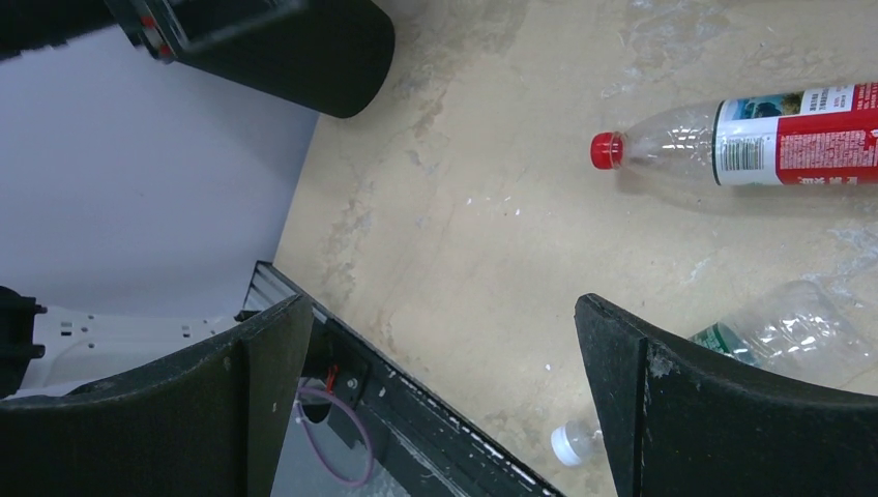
Q: Gripper yanks the red cap at column 608, row 140 sideways, camera view: which way does it go, right or left?
A: left
Q: Is less or more of the red cap at column 608, row 140 found on the photo's left half than on its right half?
A: less
